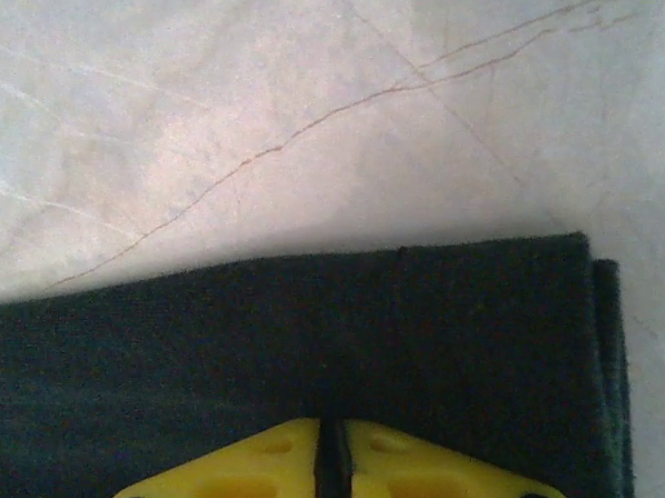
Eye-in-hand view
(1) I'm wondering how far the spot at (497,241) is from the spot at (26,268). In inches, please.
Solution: 4 inches.
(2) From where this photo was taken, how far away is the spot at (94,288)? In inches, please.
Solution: 4 inches.
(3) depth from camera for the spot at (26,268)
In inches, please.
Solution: 4 inches.
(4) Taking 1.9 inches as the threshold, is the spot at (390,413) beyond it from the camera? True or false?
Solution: True.
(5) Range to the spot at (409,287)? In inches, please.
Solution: 3 inches.
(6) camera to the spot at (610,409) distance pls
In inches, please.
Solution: 3 inches.
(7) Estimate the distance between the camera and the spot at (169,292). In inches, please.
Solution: 4 inches.
